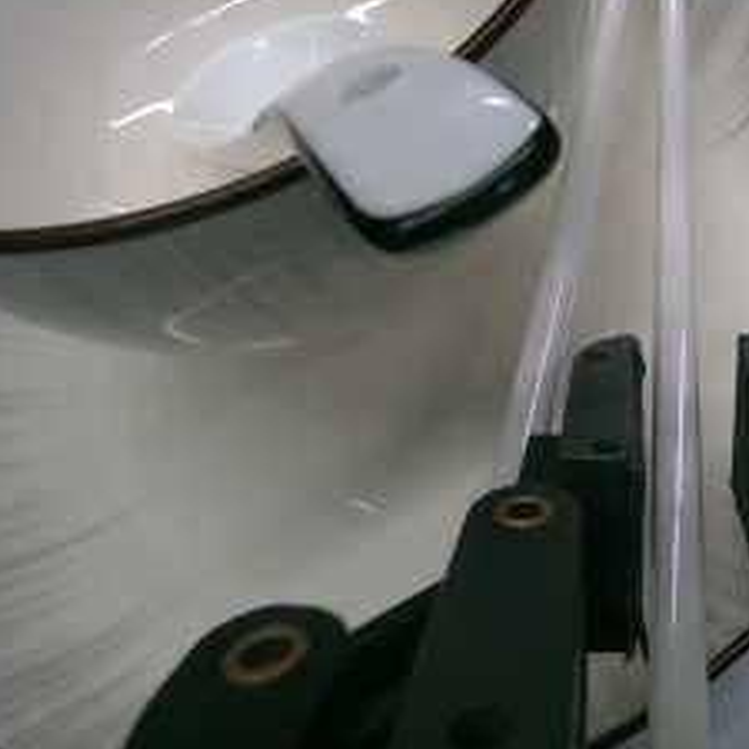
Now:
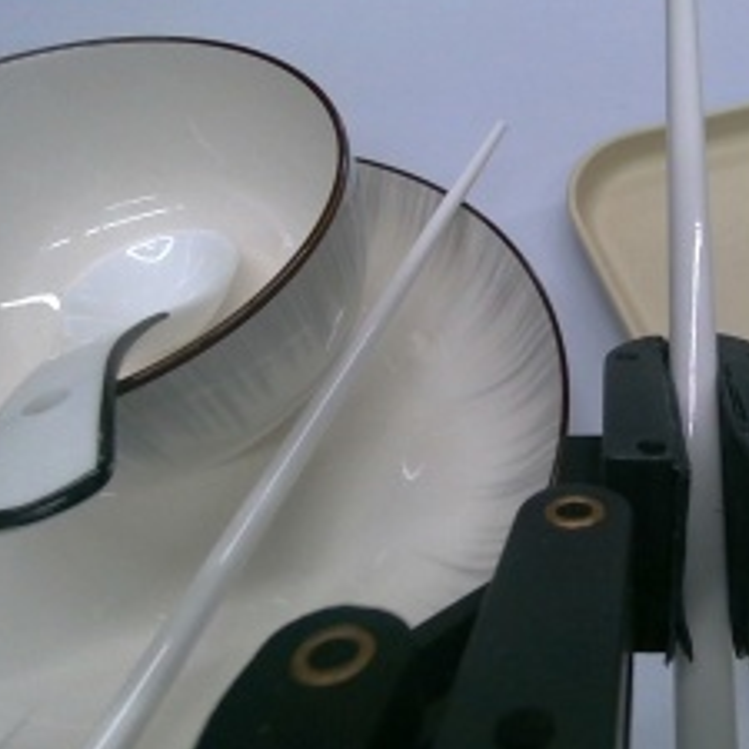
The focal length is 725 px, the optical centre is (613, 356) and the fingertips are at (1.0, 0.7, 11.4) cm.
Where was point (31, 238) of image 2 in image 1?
[121, 31]
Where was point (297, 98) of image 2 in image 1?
out of view
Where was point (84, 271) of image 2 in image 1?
[200, 69]
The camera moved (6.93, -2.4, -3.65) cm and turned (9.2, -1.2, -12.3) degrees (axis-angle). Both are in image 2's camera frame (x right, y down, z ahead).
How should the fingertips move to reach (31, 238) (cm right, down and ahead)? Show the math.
Match in image 1: (121, 31)
Lens distortion: small
Corrected for the turn = (121, 31) rotated by (-9.2, 1.2, 12.3) degrees = (236, 79)
Parallax in x = 236 - 31 = 205 px
Pixels from centre = 236 - 613 = -377 px
Depth = (focal length * move right - pixels from centre * move ahead) / parallax = (725 * 6.93 - (-377) * (-3.65)) / 205 = (5024.25 - 1376.05) / 205 = 3648.2 / 205 = 17.8 cm
Right of the camera ~ -14.5 cm
Down from the camera ~ -3.0 cm
Offset = (right, down, depth) - fingertips = (-14.5, -3.0, 17.8) - (1.0, 0.7, 11.4) = (-15.5, -3.7, 6.4) cm
Between the fingers? no
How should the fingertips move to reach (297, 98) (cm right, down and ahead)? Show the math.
Match in image 1: out of view, so can't triangulate
Depth ~ 17.3 cm
Right of the camera = (x - centre x) * depth / focal length = (297 - 613) * 17.3 / 725 = -7.5 cm
Down from the camera = (y - centre y) * depth / focal length = (98 - 356) * 17.3 / 725 = -6.2 cm
Offset = (right, down, depth) - fingertips = (-7.5, -6.2, 17.3) - (1.0, 0.7, 11.4) = (-8.5, -6.9, 5.9) cm
Between the fingers? no
